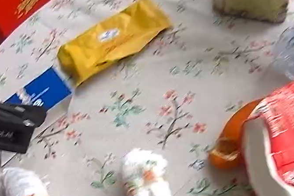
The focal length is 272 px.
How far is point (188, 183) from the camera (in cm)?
21.4
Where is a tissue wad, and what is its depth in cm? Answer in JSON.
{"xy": [146, 189], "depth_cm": 17.8}
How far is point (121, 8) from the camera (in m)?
0.324
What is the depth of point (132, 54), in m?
0.271
